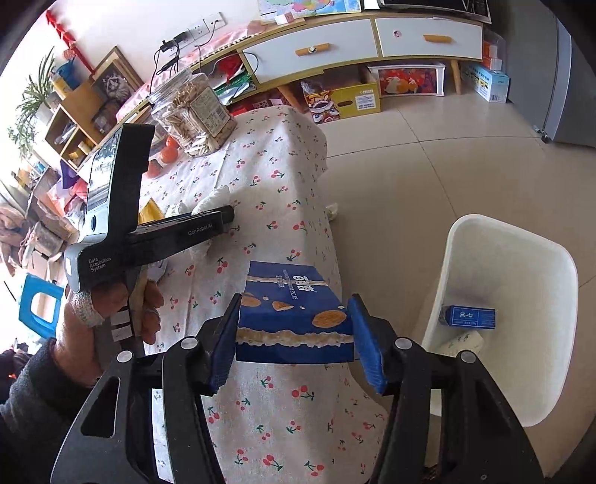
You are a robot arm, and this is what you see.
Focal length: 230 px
The camera is separated from pixel (340, 123) by 30.4 inches.
Relative to the camera, pixel (438, 373) sits at a depth of 2.4 inches.
Pixel (304, 232) appears at a camera distance of 8.8 inches.
